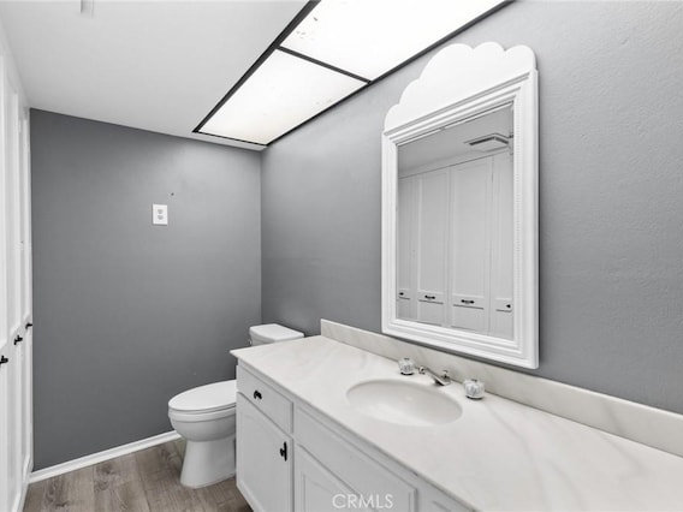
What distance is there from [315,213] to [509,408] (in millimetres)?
1512

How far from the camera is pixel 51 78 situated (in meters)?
1.79

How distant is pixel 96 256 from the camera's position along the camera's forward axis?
7.67 ft

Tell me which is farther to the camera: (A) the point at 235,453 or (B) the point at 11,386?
(A) the point at 235,453

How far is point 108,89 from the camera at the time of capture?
6.28ft

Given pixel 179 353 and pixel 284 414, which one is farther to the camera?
pixel 179 353

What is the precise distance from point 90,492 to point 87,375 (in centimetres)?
67

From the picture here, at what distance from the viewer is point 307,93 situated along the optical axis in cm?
194

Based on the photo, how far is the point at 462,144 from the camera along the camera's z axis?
4.55ft

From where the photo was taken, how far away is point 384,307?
1.70 meters

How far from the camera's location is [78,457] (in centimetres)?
226

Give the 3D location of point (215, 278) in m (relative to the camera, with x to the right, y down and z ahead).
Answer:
(-0.97, 0.17, 2.77)

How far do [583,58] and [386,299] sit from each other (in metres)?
1.13

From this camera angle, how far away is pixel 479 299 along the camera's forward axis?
134cm

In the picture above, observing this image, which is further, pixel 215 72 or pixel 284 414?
pixel 215 72

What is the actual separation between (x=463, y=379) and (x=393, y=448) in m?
0.55

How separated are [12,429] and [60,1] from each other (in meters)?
1.75

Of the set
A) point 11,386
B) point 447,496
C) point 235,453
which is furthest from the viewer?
point 235,453

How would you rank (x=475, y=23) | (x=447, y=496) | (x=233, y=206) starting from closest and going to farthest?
1. (x=447, y=496)
2. (x=475, y=23)
3. (x=233, y=206)

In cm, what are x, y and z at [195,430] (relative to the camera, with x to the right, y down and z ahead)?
(-83, 99, 203)

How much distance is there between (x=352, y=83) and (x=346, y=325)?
127 centimetres

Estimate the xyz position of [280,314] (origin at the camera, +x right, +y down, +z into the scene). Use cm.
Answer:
(-45, 43, 267)

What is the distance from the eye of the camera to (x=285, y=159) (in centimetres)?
261
